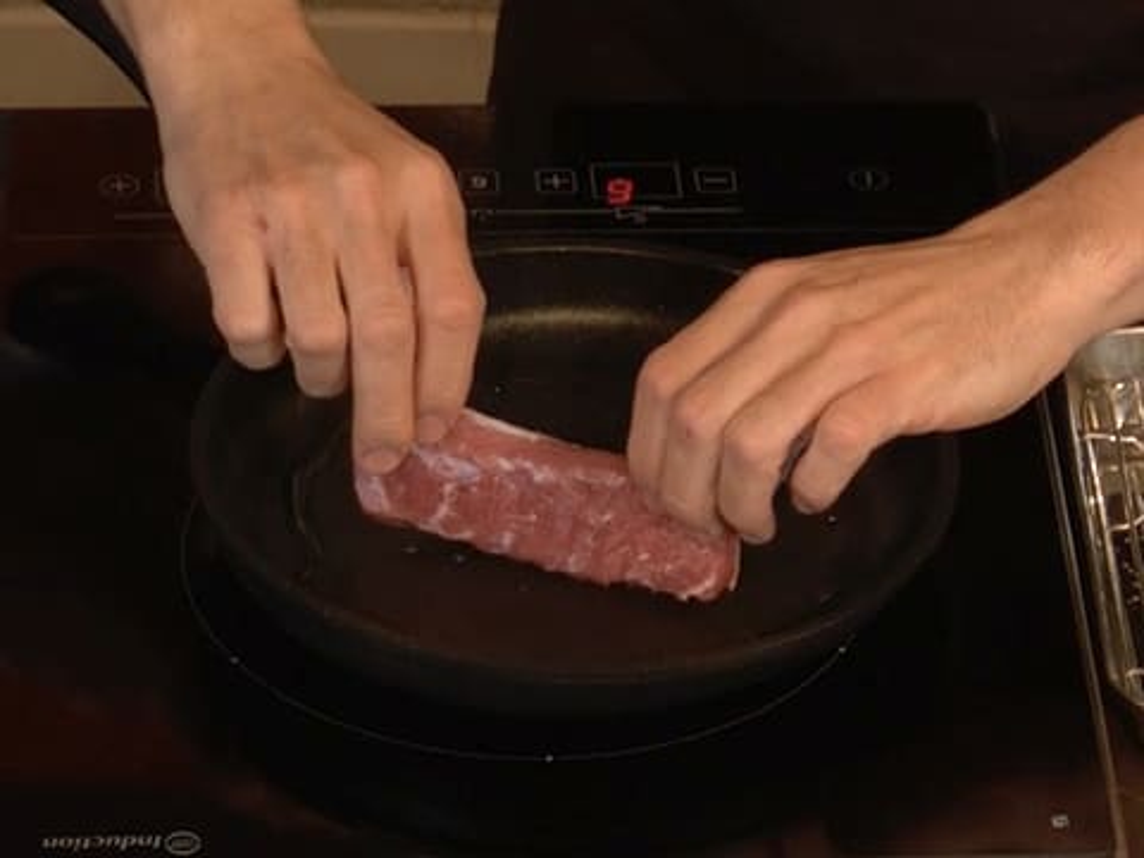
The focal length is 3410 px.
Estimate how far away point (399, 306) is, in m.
1.154
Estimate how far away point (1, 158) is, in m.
1.402
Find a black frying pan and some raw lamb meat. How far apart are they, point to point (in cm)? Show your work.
Black frying pan: pixel (508, 601), depth ≈ 122.7 cm
Raw lamb meat: pixel (546, 511), depth ≈ 124.6 cm
Difference across the image ≈ 3.5 cm
Depth difference = 124.6 − 122.7 = 1.9 cm
Straight-line distance = √(difference across the image² + depth difference²) = √(3.5² + 1.9²) = 4.0 cm
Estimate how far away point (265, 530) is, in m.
1.238
